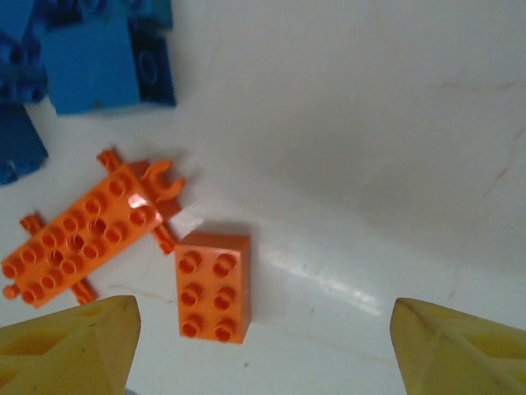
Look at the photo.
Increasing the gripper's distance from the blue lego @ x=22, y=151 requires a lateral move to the right.
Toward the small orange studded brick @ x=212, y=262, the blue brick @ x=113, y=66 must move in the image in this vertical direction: down.
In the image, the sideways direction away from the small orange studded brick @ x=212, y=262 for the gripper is right.
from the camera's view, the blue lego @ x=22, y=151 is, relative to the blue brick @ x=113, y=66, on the left.
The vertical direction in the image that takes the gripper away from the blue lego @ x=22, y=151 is down.
